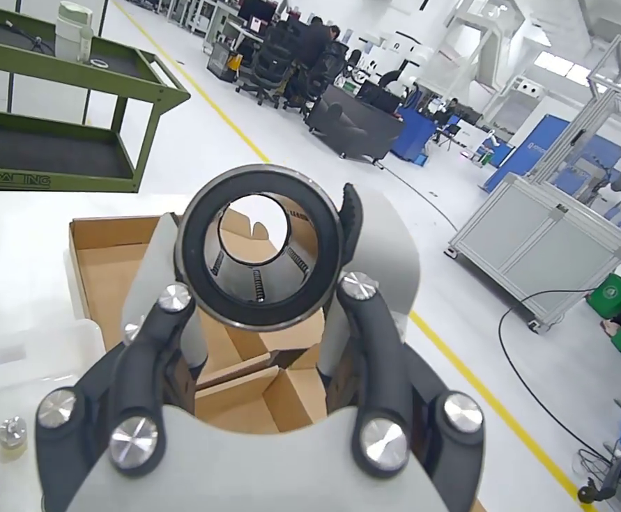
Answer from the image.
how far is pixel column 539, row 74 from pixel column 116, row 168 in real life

9.34m.

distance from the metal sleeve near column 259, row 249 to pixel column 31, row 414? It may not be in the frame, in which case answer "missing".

0.50m.

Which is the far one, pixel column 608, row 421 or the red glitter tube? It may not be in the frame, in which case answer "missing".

missing

